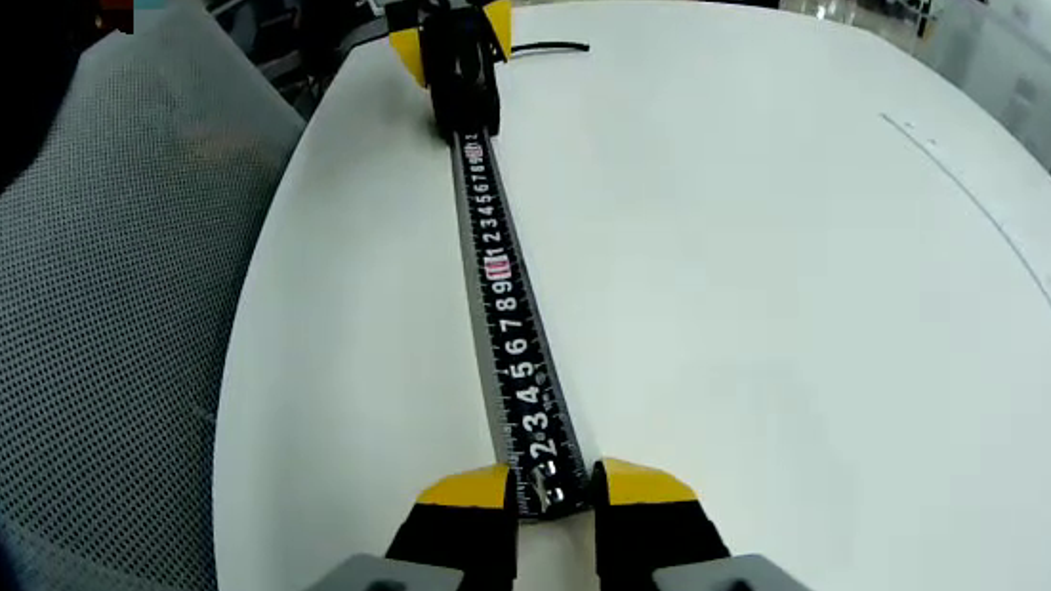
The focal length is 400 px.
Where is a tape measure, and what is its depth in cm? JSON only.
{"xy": [529, 418], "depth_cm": 12.6}
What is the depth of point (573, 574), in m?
0.104
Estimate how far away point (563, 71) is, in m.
0.344
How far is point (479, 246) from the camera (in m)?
0.182
